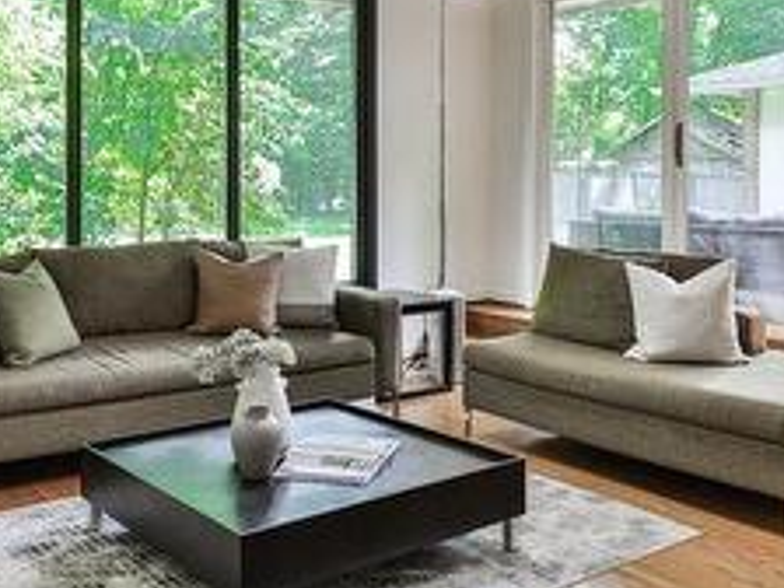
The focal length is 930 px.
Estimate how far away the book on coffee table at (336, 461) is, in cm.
269.9
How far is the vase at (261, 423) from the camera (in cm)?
258.6
